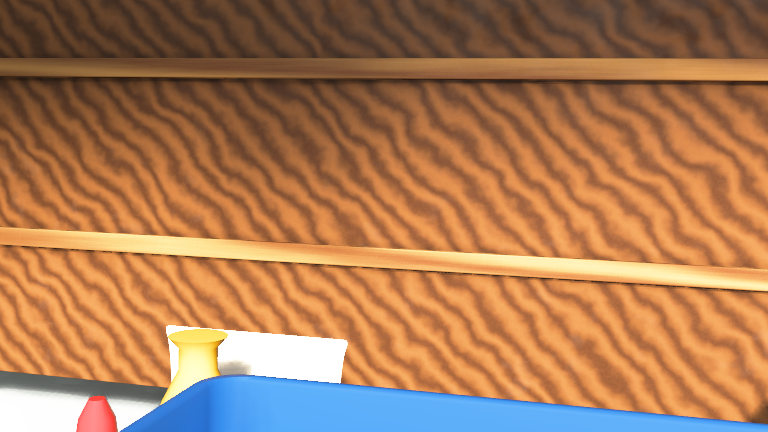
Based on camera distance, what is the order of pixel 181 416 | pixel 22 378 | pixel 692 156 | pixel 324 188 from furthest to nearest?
1. pixel 22 378
2. pixel 324 188
3. pixel 692 156
4. pixel 181 416

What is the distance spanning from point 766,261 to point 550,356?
0.318m

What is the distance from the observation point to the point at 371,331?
1088 millimetres

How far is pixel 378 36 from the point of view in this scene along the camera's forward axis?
105.5 centimetres

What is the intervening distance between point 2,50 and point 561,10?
901 millimetres

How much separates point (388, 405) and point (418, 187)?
592 millimetres

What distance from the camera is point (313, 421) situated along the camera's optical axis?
507 millimetres

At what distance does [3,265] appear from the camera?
1.213 m

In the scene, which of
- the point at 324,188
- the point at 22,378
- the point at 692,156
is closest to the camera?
the point at 692,156

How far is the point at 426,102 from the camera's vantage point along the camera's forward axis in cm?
104.7

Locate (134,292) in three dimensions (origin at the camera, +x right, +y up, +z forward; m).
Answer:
(-0.407, -0.125, 1.166)

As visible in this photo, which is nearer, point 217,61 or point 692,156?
point 692,156

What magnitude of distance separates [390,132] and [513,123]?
18.0 cm

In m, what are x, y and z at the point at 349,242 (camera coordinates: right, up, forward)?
(-0.052, -0.040, 1.086)

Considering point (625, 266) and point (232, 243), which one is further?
point (232, 243)

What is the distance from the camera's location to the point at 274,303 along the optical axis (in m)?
1.117

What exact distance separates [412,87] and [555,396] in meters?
0.496

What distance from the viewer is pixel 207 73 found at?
1104 millimetres

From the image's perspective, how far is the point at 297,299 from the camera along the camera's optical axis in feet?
3.638

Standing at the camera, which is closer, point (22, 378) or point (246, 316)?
point (246, 316)

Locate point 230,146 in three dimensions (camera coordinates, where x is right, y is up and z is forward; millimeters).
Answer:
(-239, 108, 1115)

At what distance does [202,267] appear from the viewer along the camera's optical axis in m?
1.138

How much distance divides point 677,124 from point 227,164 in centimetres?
66.3
